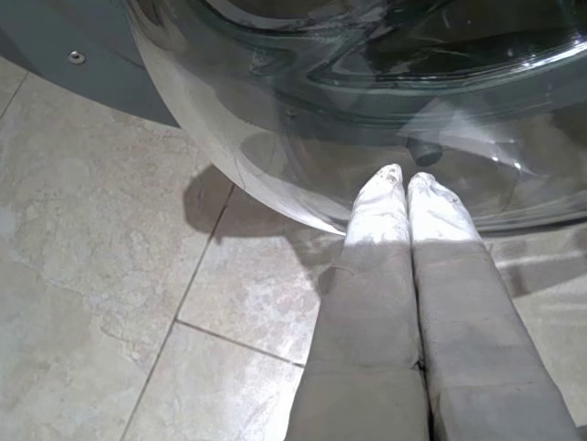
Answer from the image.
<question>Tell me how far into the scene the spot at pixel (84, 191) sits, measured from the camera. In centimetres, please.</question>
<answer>78.0 centimetres</answer>
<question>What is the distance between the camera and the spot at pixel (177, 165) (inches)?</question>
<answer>30.9 inches</answer>
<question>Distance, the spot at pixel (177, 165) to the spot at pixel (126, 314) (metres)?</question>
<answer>0.199 metres</answer>
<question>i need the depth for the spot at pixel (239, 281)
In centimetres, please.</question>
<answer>73.4 centimetres</answer>
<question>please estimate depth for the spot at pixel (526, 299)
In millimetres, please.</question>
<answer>701 millimetres</answer>
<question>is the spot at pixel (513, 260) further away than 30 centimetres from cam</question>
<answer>yes</answer>
